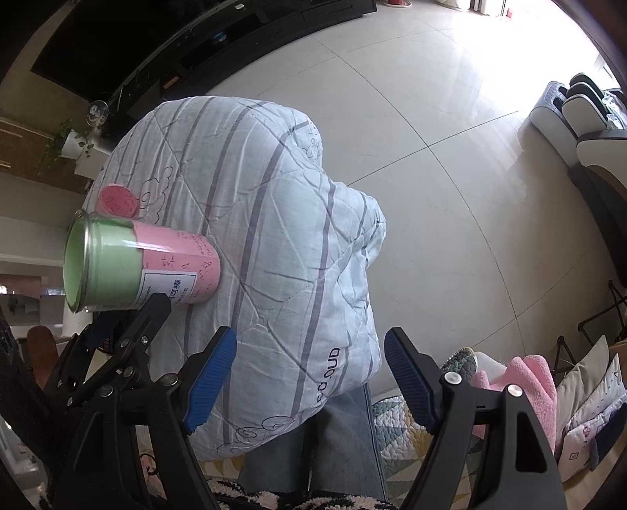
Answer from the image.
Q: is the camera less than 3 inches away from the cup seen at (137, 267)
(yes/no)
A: No.
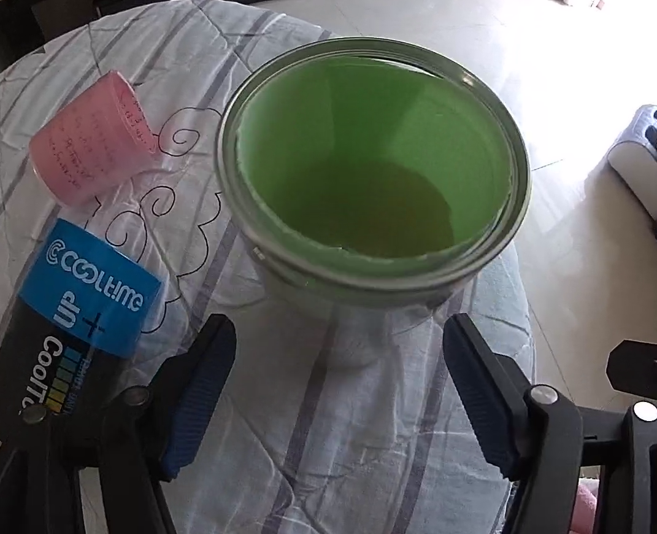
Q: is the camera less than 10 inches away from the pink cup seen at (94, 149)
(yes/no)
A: Yes.
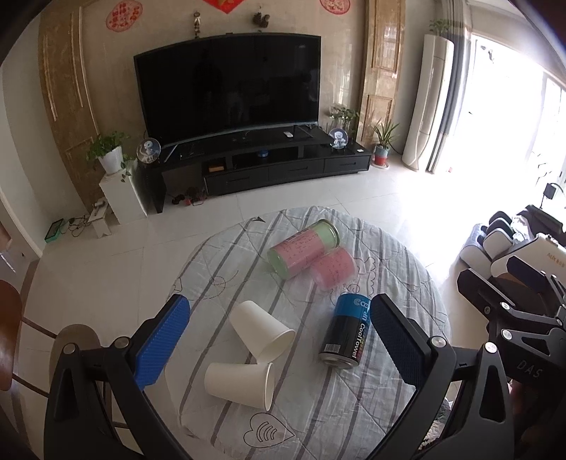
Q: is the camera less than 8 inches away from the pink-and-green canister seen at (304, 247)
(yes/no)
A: No.
